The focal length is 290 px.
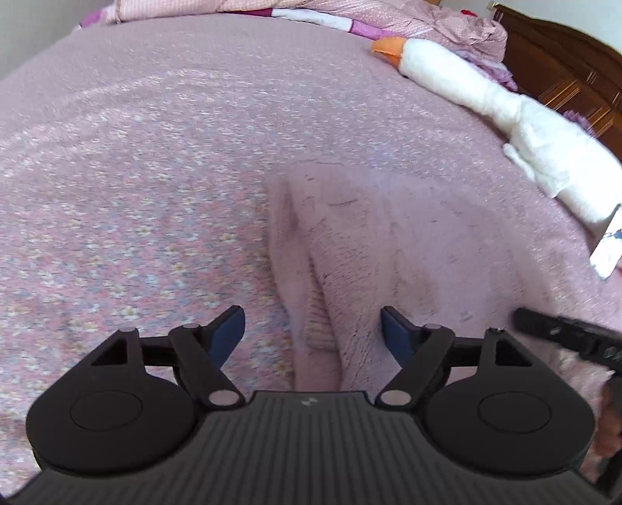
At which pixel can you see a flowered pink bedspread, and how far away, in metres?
[136,175], 0.242 metres

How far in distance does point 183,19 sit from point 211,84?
55.2 centimetres

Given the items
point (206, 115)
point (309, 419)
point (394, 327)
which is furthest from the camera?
point (206, 115)

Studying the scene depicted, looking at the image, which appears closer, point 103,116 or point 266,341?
point 266,341

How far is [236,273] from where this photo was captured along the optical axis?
0.695 ft

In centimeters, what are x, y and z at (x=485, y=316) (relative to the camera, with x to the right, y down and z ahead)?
(12.6, 5.3, 18.0)

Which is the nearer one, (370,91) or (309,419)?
(309,419)

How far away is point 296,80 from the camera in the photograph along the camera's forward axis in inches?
17.26

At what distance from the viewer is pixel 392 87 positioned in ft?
1.746

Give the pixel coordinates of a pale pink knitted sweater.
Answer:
[389, 249]

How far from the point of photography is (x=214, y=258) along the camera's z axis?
214 millimetres

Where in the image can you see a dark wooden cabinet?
(564, 66)

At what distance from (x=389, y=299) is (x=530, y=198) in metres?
0.466

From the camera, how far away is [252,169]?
278mm

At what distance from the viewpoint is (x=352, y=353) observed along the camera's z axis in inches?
5.64

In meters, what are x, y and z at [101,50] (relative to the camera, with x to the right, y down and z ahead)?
(-0.485, -0.444, 0.415)

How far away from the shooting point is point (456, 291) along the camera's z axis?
188 mm

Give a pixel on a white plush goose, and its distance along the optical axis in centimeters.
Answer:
[505,113], 50.4 centimeters

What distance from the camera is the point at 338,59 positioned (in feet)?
1.870

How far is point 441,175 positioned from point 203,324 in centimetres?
34.4

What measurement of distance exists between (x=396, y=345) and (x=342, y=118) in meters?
0.345
